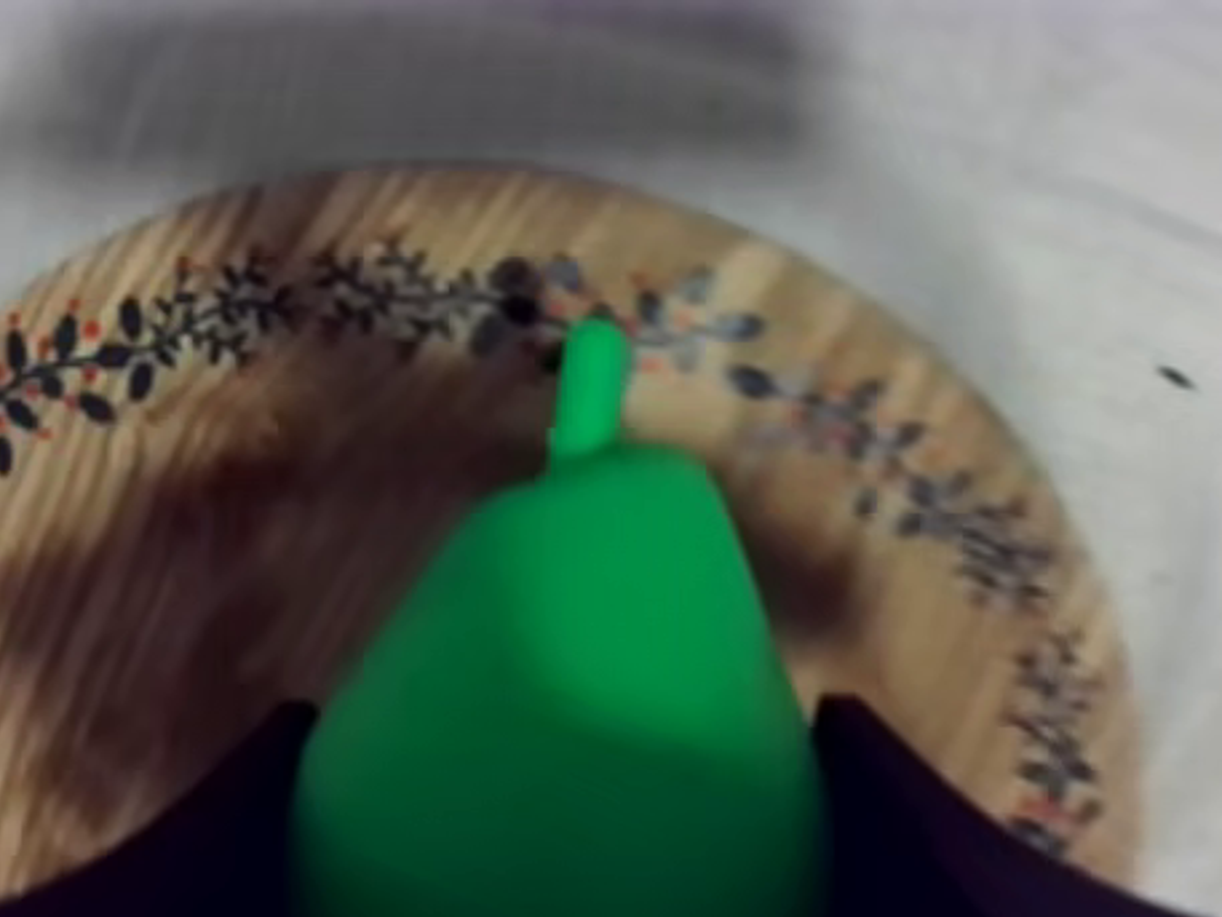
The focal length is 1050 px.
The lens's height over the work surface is 188 millimeters.
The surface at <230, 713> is 0 millimeters above the work surface.
